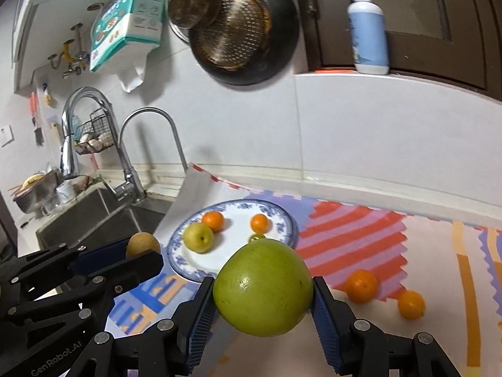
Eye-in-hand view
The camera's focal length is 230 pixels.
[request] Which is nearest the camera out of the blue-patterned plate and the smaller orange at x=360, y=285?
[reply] smaller orange
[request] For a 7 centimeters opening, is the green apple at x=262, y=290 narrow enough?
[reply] Yes.
